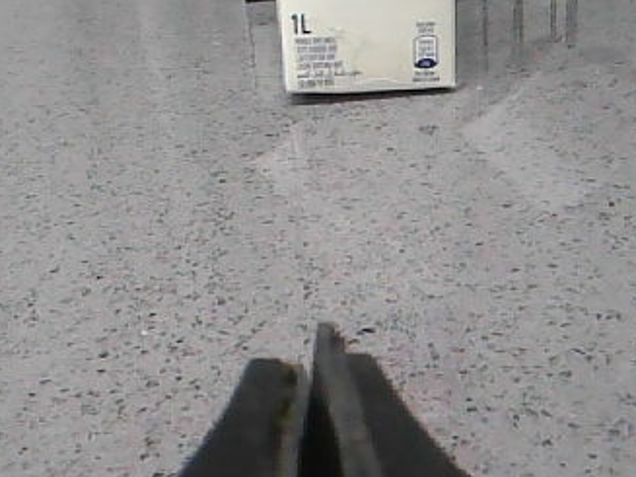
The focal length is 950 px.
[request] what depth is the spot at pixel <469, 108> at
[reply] 0.400 m
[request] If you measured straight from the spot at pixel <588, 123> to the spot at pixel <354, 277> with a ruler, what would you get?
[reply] 0.140 m
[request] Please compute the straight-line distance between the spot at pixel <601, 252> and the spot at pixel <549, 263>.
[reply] 0.017 m
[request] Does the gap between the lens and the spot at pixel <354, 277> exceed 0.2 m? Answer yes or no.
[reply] yes
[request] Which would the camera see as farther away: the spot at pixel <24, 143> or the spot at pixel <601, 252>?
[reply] the spot at pixel <24, 143>
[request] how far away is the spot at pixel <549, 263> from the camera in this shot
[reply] 0.285 m
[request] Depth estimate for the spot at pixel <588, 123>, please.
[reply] 0.374 m
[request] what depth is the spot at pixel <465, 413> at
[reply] 0.229 m
